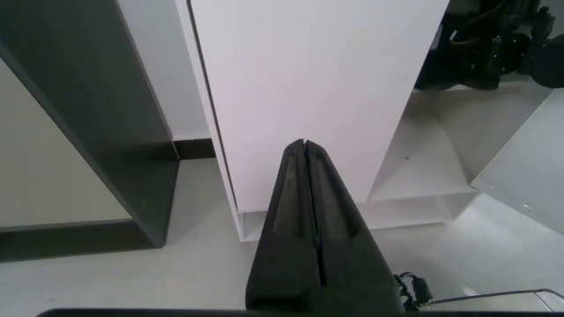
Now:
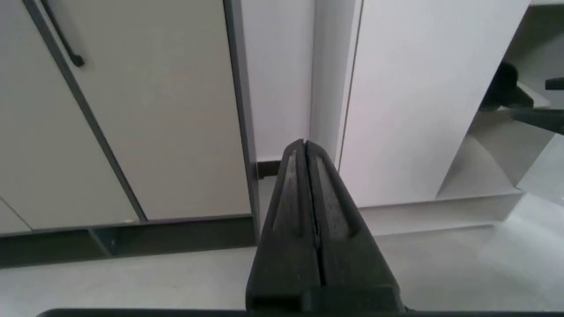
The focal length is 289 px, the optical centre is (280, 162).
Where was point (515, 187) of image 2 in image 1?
[468, 184]
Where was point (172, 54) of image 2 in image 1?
out of view
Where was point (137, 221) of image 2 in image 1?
out of view
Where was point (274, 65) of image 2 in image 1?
[158, 17]
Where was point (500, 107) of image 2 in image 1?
[457, 86]
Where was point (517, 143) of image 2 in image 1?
[478, 130]
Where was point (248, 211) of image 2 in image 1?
[125, 216]
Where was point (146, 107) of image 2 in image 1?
out of view
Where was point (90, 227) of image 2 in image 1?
out of view
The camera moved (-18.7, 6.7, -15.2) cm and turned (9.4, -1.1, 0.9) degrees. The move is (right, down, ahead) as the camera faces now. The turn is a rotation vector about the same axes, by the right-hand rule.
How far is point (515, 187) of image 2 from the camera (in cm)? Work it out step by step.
In image 1: (468, 184)
Lens distortion: small
Without the rotation = (468, 184) rotated by (-9.4, 1.1, -0.9) degrees = (482, 230)
Disparity in y = 230 - 187 = 43 px
Pixels from centre = 230 - 162 = 68 px
Depth = (focal length * move down - pixels from centre * move ahead) / disparity = (289 * 6.7 - 68 * (-15.2)) / 43 = (1936.3 - (-1033.6)) / 43 = 2969.9 / 43 = 69.1 cm
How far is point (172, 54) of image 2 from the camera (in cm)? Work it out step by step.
In image 1: out of view, so can't triangulate
Estimated depth ≈ 40.3 cm
